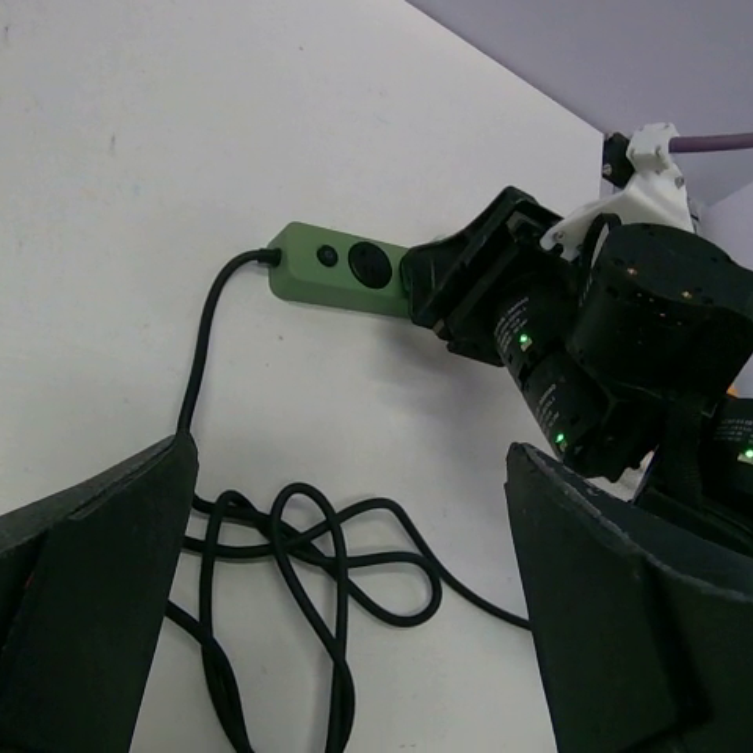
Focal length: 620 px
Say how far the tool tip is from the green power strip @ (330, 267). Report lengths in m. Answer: 0.285
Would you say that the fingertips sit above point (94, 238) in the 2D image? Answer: no
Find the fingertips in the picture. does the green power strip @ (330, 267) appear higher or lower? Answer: higher
